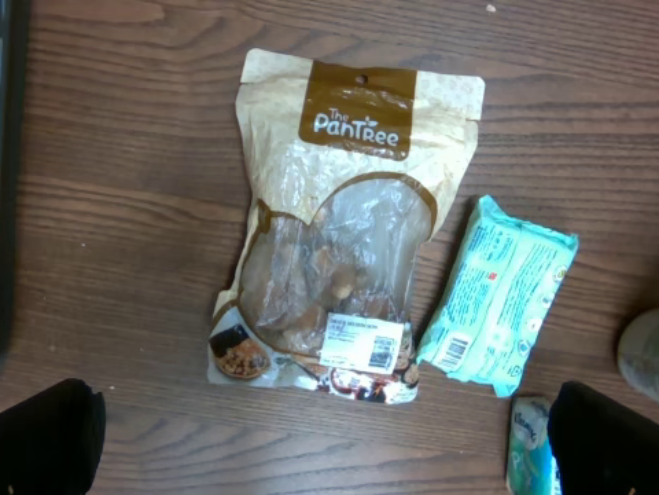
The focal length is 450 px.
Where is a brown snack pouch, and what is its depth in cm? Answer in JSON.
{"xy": [360, 135], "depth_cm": 27.8}
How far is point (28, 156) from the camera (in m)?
0.30
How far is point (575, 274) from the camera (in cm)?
32.3
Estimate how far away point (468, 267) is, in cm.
29.4
